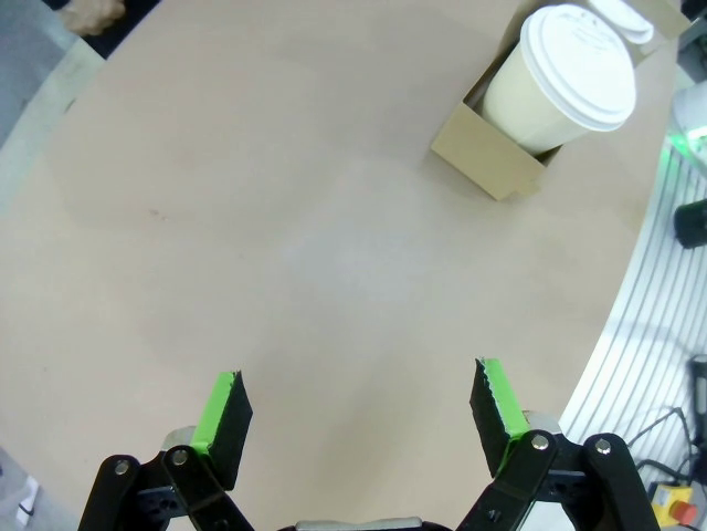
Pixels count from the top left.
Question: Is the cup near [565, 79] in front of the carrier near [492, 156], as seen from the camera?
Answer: yes

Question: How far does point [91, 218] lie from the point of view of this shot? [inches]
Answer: 12.9 in

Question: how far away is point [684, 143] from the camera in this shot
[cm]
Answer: 57.1 cm

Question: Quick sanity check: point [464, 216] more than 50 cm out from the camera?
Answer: no

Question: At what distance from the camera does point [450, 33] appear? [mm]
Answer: 382 mm

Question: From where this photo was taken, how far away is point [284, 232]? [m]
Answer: 0.344 m

